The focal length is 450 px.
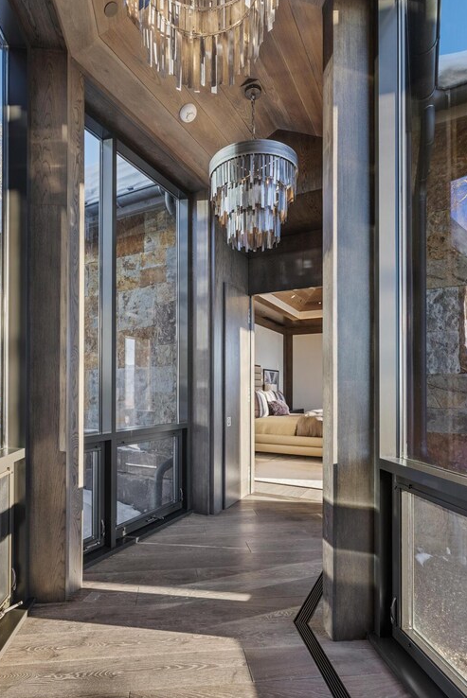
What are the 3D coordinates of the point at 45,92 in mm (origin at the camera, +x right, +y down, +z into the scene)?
(-1006, -1361, 2463)

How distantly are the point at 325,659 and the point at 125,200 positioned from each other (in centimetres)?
322

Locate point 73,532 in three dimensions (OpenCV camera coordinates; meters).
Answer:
(-0.88, 1.01, 2.34)

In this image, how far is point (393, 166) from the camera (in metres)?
2.15

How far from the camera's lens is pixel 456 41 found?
6.13 ft

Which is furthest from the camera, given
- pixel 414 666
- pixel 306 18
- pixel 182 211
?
pixel 182 211

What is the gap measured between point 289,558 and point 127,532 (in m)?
1.23

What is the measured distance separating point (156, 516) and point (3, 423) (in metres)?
1.83

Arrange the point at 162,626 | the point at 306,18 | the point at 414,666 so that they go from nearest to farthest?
the point at 414,666 → the point at 162,626 → the point at 306,18

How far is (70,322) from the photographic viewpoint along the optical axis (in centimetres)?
241

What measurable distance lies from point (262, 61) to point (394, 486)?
2.56 meters

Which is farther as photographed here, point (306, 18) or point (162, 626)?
point (306, 18)

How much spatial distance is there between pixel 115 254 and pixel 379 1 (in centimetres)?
202

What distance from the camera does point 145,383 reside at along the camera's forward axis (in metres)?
3.59

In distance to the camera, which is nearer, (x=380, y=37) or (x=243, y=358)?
(x=380, y=37)

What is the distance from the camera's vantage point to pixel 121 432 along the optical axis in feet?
10.4

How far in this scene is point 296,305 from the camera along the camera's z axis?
29.4 feet

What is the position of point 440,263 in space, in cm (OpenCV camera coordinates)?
(82, -34, 186)

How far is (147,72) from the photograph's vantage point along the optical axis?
109 inches

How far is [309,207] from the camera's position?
171 inches

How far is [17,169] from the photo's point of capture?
2.36 meters

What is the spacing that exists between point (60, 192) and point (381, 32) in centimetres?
172
